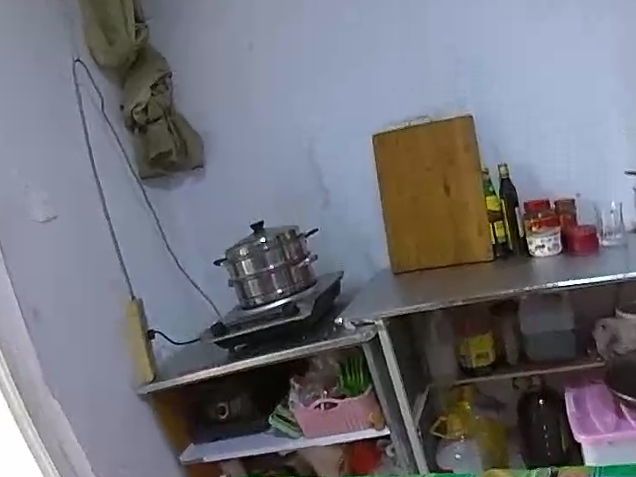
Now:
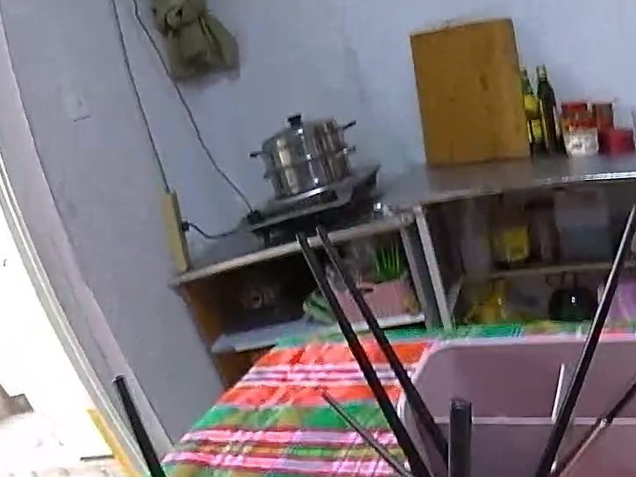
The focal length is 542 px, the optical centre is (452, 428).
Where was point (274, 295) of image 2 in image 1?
[241, 405]
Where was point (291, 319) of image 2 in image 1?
[259, 430]
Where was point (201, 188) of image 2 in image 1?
[167, 293]
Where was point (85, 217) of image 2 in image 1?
[51, 324]
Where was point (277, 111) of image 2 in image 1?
[241, 215]
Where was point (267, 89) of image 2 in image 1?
[231, 190]
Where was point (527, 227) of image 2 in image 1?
[492, 332]
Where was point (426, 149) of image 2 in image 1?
[390, 253]
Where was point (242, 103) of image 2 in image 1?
[207, 203]
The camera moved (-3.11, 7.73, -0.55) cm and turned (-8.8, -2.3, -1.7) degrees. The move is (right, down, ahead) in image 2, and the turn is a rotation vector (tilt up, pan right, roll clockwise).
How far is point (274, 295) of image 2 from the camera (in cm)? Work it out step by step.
Match in image 1: (241, 405)
Lens distortion: too large to triangulate
Depth by eye: about 152.6 cm
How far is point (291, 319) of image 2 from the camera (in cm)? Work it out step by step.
Match in image 1: (259, 430)
Lens distortion: too large to triangulate
Depth by eye: about 150.8 cm
